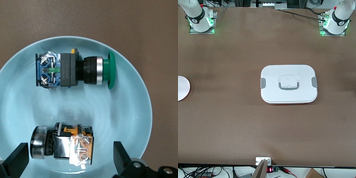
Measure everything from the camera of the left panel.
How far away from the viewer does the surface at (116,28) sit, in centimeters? 16.5 cm
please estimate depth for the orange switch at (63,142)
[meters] 0.149 m
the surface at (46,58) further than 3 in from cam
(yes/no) Yes
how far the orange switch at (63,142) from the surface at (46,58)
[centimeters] 8.9 cm
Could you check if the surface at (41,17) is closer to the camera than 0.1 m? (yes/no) No
